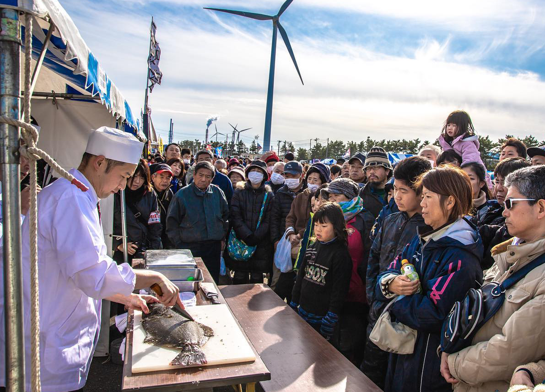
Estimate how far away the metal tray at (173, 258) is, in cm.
267.4
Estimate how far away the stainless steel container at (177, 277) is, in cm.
246.7
